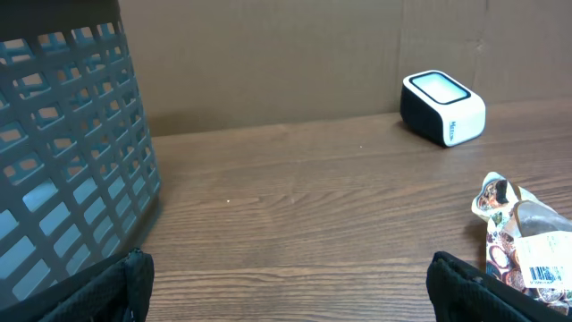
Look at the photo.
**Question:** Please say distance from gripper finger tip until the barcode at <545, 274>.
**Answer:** ~9.7 inches

